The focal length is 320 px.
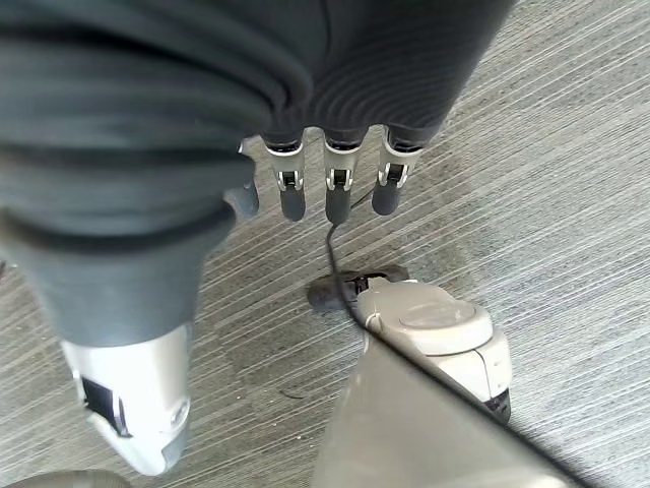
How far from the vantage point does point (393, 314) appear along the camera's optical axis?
11.36 inches

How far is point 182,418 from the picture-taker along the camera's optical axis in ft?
0.267

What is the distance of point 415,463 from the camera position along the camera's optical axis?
0.483 feet

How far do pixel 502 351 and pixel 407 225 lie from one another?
13.14 inches

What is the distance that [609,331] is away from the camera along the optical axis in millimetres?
510

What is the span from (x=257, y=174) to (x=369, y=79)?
54.2 cm

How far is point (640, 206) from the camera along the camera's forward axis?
488 mm

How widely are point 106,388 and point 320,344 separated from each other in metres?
0.555

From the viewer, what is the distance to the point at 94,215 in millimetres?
45

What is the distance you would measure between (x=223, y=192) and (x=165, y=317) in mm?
27

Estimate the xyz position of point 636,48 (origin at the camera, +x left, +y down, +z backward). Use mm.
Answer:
(-500, -326, -468)

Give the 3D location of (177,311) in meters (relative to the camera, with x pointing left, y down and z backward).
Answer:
(0.026, 0.010, -0.063)

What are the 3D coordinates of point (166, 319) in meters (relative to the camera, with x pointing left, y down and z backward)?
(0.027, 0.011, -0.061)

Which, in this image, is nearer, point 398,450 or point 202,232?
point 202,232

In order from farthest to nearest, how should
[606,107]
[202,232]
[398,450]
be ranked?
[606,107]
[398,450]
[202,232]

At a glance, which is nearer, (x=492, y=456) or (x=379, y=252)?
(x=492, y=456)

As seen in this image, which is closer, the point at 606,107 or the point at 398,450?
the point at 398,450

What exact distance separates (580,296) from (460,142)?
0.315m

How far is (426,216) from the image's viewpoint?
0.547 metres

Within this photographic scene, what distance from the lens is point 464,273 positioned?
54.3 centimetres

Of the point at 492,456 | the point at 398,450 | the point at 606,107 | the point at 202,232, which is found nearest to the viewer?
the point at 202,232

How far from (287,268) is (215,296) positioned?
0.510 ft

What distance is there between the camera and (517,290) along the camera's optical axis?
1.741ft
